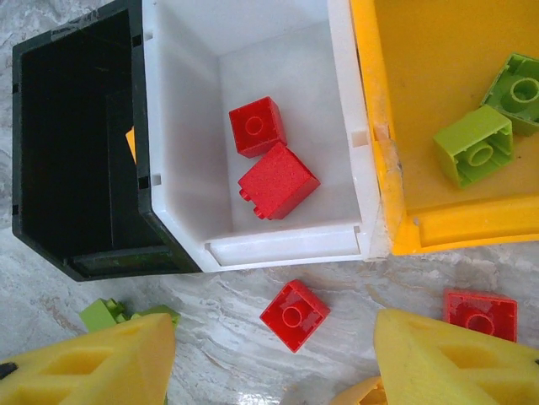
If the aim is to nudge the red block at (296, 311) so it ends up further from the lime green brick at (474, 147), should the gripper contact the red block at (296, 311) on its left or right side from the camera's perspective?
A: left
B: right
B: right
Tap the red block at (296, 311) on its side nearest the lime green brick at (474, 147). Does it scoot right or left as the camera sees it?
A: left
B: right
A: left
